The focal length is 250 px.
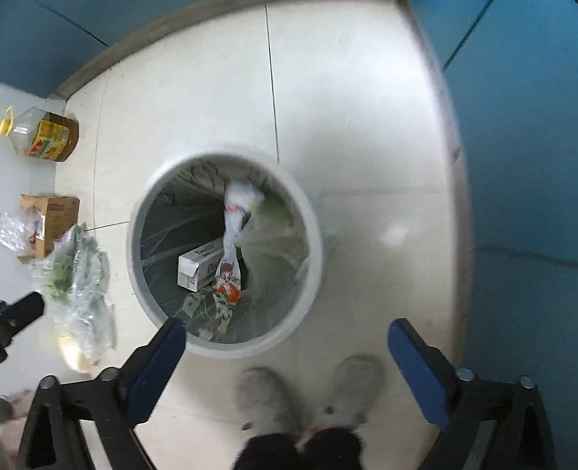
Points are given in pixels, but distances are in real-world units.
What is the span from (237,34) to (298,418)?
991 mm

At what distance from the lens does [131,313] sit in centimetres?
59.0

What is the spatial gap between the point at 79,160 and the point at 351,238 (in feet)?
2.85

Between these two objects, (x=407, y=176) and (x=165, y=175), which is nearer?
(x=165, y=175)

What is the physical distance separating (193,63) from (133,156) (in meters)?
0.30

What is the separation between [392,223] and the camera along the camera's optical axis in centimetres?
47.7

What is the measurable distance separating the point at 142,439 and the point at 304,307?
38.74 inches

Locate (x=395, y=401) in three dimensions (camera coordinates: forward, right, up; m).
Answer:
(0.476, 0.253, -0.387)

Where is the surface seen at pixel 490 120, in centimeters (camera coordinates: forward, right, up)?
(24.9, 27.9, 16.5)

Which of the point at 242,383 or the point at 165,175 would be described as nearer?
the point at 165,175

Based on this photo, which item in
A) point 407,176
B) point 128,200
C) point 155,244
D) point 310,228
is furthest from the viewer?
point 128,200

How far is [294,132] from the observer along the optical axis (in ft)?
1.66

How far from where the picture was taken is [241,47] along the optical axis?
0.52m

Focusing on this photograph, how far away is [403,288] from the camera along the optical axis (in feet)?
1.56

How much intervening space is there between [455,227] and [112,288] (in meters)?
0.88

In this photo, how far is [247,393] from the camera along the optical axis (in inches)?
19.89

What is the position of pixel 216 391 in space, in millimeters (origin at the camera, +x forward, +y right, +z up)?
(554, -187, -397)

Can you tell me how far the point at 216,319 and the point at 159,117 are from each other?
53.9 centimetres

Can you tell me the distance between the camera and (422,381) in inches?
2.95

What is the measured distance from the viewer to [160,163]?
22.01 inches

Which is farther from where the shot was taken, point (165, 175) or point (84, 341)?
point (84, 341)

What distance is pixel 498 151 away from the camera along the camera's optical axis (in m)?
0.25

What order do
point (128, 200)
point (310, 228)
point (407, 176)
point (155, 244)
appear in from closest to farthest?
point (310, 228)
point (155, 244)
point (407, 176)
point (128, 200)
